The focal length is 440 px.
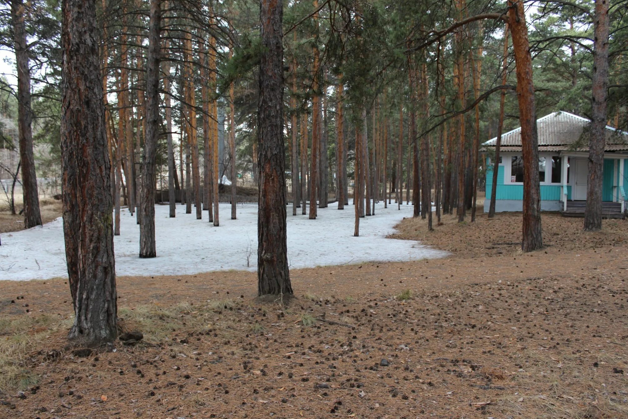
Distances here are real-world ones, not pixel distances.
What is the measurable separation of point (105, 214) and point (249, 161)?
1641 inches

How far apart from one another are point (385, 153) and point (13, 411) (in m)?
30.5

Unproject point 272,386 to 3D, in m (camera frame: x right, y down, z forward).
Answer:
(-0.33, 1.41, 3.48)

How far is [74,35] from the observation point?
148 inches

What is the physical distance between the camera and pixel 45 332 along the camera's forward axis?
163 inches

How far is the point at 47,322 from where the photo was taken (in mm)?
4618

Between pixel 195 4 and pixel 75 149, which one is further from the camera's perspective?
pixel 195 4

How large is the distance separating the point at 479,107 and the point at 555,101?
15.9 feet

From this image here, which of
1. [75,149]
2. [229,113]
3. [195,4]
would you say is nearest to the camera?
[75,149]

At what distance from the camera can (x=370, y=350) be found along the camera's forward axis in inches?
173

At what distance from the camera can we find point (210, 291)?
6929 mm

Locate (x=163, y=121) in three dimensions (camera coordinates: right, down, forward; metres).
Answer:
(-11.59, -6.74, 33.77)

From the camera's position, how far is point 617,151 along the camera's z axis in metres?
19.0

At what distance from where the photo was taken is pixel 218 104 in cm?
2704

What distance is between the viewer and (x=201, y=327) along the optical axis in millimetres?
4772

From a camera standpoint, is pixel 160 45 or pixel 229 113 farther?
pixel 229 113

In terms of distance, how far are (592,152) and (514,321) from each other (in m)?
9.99

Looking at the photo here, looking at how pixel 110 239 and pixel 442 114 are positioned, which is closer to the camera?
pixel 110 239

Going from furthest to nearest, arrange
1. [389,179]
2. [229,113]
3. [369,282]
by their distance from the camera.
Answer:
[389,179] → [229,113] → [369,282]

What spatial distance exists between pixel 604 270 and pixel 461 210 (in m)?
9.94

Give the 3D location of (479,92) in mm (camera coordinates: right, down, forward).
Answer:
(8263, -5858, 21875)

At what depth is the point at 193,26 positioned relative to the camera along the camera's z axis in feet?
32.3

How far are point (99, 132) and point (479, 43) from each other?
1172 centimetres
